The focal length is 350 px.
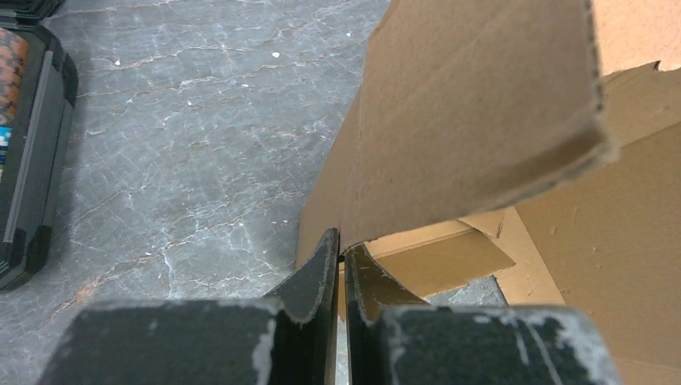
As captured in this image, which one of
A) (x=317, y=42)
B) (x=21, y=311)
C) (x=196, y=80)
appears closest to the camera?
(x=21, y=311)

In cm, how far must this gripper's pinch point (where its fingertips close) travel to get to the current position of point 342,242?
2.4

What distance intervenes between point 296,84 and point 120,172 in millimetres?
194

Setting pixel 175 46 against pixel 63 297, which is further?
pixel 175 46

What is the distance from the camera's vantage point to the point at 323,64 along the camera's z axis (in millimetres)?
402

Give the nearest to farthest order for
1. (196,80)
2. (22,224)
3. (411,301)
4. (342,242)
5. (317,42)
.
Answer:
(411,301), (342,242), (22,224), (196,80), (317,42)

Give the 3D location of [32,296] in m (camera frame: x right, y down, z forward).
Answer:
(-0.240, 0.079, 0.264)

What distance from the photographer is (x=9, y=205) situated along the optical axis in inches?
9.11

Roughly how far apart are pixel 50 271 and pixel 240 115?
0.681ft

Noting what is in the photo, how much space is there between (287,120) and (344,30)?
0.15 meters

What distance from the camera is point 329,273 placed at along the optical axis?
9.5 cm

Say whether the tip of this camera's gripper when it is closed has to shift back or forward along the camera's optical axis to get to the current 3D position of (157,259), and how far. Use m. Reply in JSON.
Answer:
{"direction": "forward", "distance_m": 0.144}

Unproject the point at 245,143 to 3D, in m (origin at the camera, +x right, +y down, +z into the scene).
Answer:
(-0.101, -0.049, 0.347)

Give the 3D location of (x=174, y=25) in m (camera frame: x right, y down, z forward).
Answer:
(-0.185, -0.181, 0.371)

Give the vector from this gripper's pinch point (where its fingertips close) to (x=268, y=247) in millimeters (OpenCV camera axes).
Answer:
(-69, 31, 171)

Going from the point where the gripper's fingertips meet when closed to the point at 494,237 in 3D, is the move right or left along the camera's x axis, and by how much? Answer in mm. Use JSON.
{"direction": "right", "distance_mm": 152}

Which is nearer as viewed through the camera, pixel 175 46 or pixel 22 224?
pixel 22 224

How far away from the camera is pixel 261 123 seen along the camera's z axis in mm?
359

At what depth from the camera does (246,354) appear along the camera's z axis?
30 mm

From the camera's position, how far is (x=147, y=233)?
11.73 inches

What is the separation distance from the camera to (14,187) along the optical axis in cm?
23.6

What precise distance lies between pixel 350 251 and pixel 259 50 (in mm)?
341

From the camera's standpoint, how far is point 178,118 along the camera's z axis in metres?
0.34

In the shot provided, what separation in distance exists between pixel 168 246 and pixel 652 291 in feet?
1.27

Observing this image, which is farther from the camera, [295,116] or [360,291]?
[295,116]

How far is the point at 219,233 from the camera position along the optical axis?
31.3 cm

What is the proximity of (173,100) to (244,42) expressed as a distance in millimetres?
106
